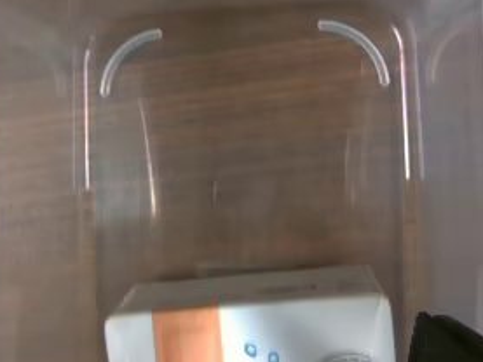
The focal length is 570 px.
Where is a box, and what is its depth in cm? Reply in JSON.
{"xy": [251, 355], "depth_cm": 15.1}
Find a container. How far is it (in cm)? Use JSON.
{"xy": [244, 25], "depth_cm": 20.1}
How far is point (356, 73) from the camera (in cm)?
19.7
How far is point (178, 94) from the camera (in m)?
0.204
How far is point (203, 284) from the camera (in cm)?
18.7
